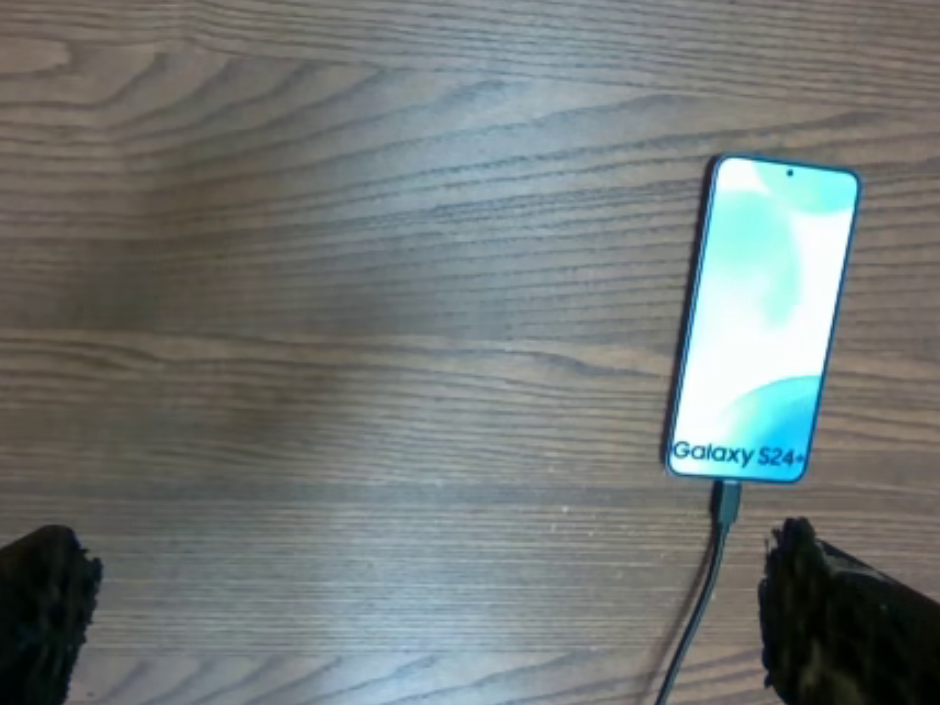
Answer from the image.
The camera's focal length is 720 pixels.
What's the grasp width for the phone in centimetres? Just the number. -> 7.4
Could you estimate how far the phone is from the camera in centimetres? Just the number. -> 33.6
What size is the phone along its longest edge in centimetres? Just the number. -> 15.4
